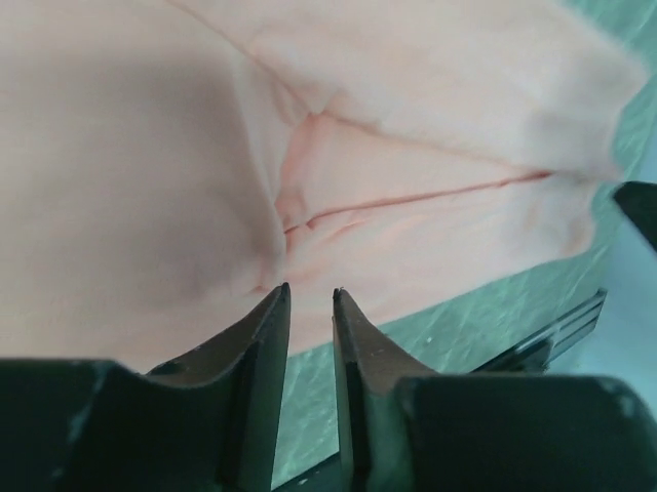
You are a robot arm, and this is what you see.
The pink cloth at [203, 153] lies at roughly 17.2 cm from the camera.
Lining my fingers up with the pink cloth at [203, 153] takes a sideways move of 4.8 cm left.
